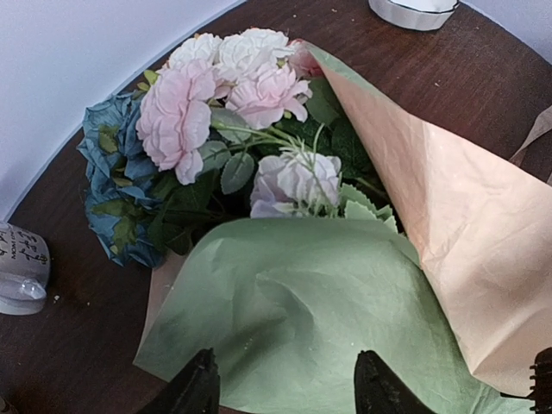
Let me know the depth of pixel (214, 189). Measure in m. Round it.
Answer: 0.20 metres
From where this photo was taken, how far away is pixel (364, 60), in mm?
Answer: 306 millimetres
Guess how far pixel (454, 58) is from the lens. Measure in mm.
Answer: 299 millimetres
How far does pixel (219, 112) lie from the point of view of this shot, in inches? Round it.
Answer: 7 inches
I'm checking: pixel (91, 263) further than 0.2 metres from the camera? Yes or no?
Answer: yes
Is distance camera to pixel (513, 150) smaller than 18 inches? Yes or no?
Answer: yes
